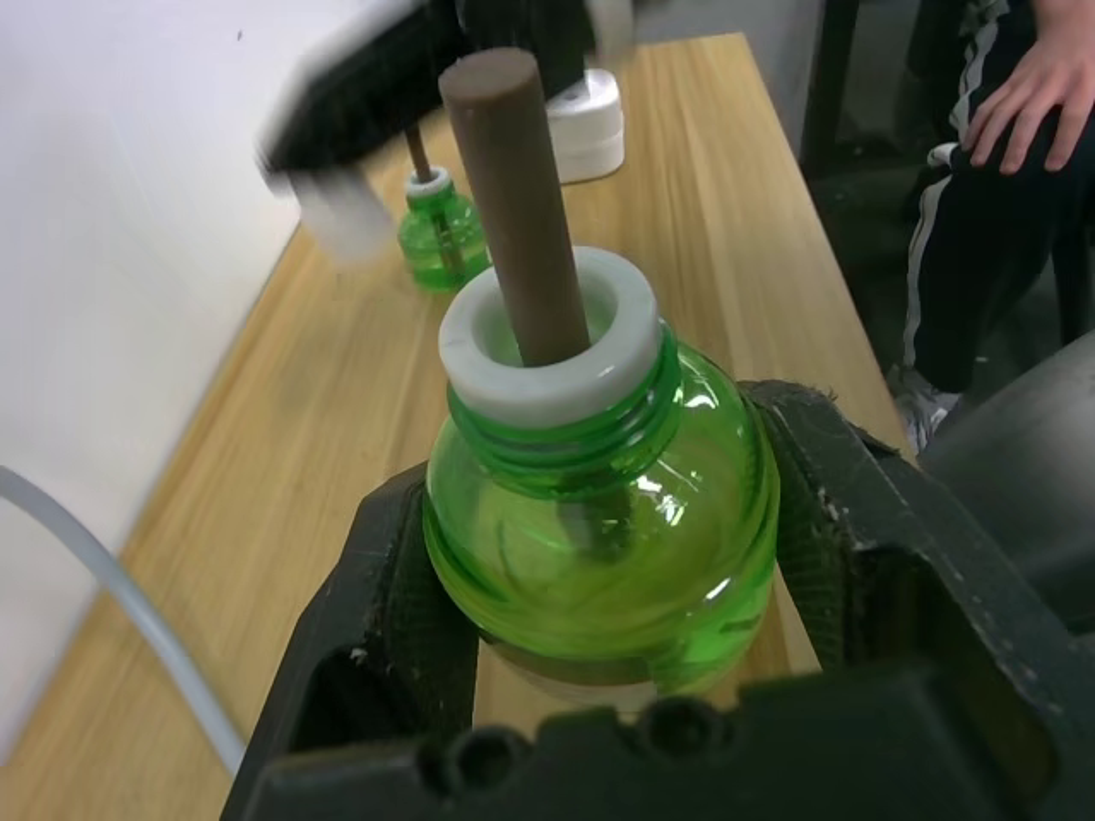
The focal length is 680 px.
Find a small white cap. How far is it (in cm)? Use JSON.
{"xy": [568, 392], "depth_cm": 6.6}
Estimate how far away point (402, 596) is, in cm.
7.3
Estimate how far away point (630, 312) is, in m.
0.07
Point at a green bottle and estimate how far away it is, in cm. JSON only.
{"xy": [603, 483], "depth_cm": 7.3}
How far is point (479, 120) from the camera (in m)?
0.06
